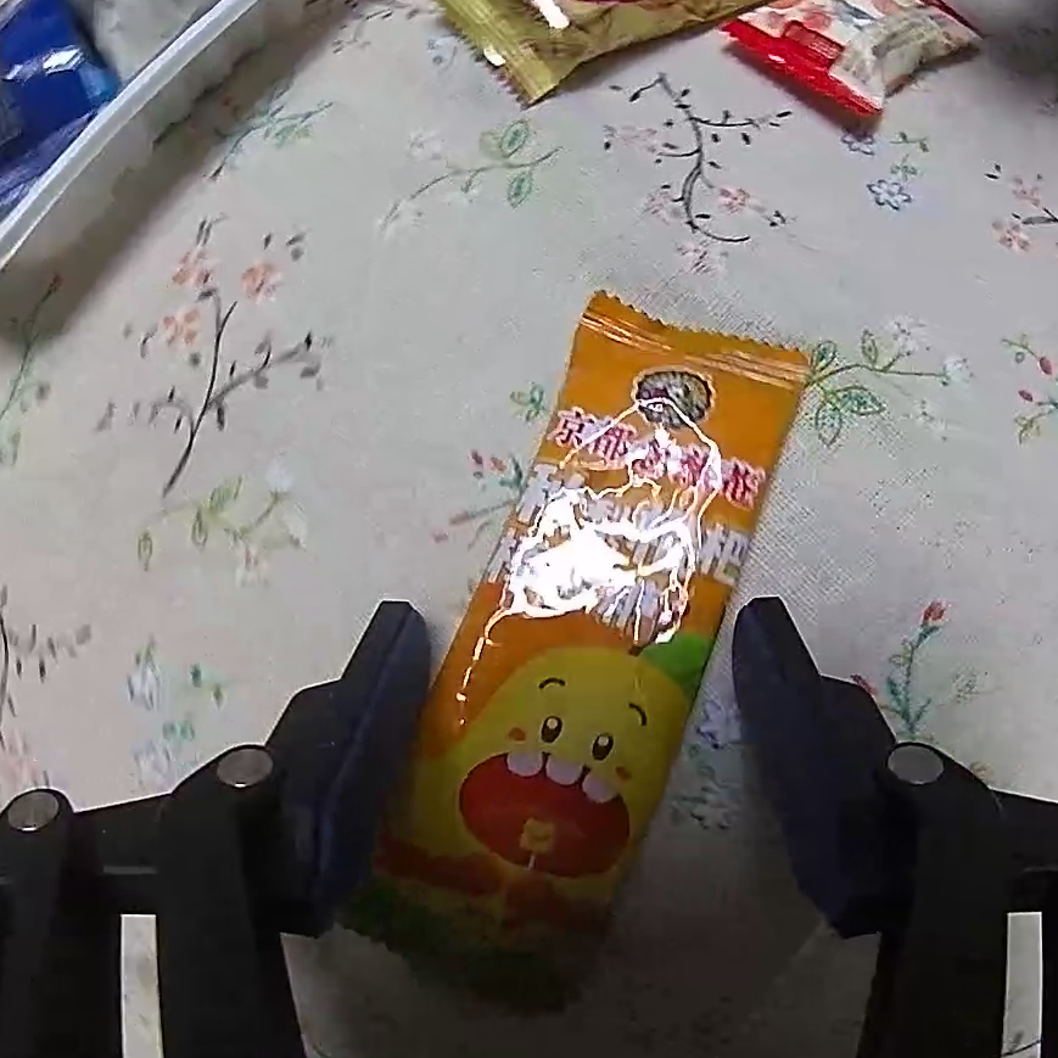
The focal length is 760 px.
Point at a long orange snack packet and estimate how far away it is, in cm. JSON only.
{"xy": [593, 614], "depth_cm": 12.5}
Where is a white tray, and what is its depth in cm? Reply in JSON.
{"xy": [235, 22], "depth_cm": 15.7}
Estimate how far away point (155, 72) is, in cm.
13.9
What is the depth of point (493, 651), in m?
0.123
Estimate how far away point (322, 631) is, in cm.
12.7
